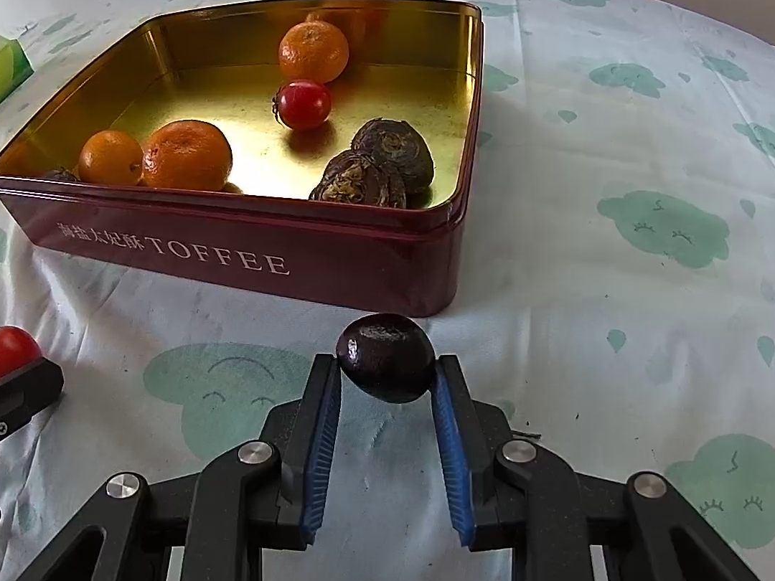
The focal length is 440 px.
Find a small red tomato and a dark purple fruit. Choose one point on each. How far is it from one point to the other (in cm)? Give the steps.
Small red tomato: pixel (301, 104), depth ~ 21.3 cm
Dark purple fruit: pixel (384, 353), depth ~ 11.4 cm
Offset across the image ~ 11.1 cm
Depth offset = 21.3 - 11.4 = 9.9 cm
Distance = sqrt(offset across the image**2 + depth offset**2) = sqrt(11.1**2 + 9.9**2) = 14.9 cm
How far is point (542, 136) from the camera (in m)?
0.218
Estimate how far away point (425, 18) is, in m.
0.234
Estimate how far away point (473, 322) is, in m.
0.152
